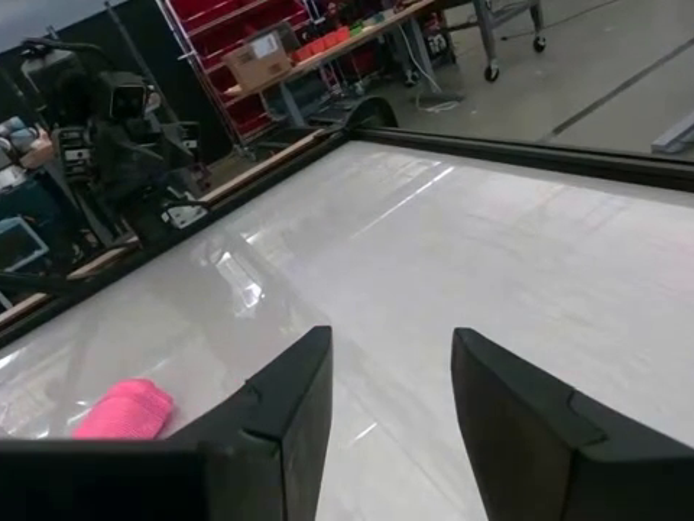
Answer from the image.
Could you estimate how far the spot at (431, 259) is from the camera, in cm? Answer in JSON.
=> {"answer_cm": 40.9}
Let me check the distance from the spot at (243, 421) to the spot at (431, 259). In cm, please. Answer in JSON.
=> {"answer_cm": 35.9}
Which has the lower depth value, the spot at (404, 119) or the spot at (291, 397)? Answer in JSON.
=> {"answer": "spot at (291, 397)"}
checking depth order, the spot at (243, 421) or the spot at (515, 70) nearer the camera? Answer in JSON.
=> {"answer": "spot at (243, 421)"}
